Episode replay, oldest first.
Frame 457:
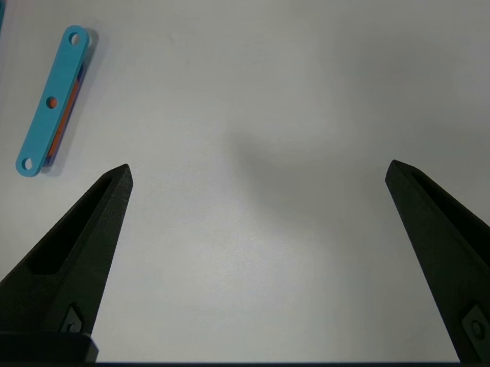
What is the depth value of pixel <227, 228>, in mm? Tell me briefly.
Pixel <227, 228> sits about 234 mm away.
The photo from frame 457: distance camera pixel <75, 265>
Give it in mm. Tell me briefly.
Close to 77 mm.
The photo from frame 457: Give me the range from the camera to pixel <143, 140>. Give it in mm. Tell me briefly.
It's about 244 mm away.
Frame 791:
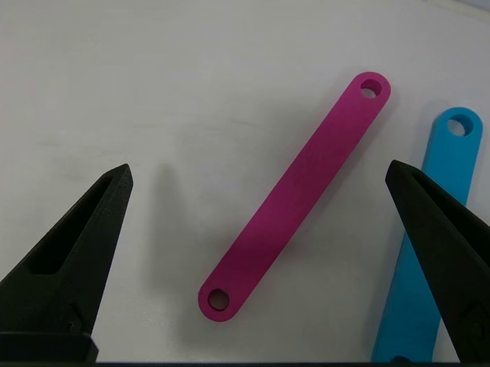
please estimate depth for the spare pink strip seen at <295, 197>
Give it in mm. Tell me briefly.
Around 142 mm.
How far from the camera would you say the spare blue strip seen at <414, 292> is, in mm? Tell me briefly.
Its depth is about 129 mm.
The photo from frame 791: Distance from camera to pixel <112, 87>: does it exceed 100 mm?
Yes
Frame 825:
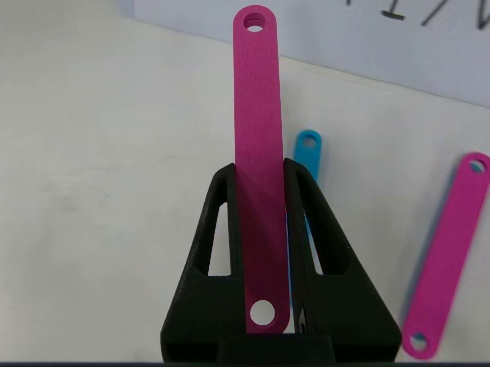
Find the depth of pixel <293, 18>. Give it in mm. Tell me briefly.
239 mm, roughly.
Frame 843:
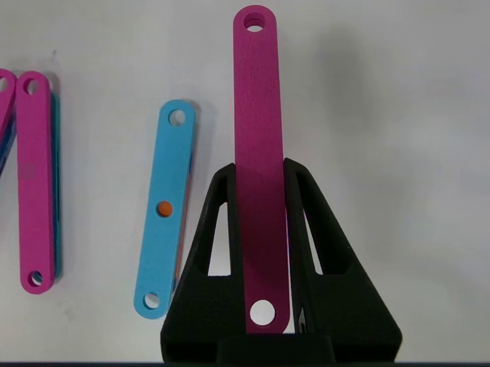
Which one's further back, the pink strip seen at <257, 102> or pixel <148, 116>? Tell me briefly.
It would be pixel <148, 116>.
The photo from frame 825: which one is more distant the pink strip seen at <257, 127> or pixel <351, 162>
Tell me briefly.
Pixel <351, 162> is more distant.
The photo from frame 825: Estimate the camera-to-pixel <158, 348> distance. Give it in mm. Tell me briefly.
Around 200 mm.
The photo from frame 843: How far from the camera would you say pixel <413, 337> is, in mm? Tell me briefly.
It's about 174 mm away.
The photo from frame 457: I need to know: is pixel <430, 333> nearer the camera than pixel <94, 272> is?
No
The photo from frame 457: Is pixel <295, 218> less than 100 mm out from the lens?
No
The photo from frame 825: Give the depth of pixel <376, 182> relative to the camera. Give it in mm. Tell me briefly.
224 mm.
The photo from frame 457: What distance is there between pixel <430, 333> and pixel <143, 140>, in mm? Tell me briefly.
It's about 235 mm.
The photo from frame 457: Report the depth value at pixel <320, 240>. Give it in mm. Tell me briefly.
It's roughly 225 mm from the lens.
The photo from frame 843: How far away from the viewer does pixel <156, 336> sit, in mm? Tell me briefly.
Somewhere near 188 mm.
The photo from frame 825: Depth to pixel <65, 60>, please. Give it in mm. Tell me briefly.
About 272 mm.
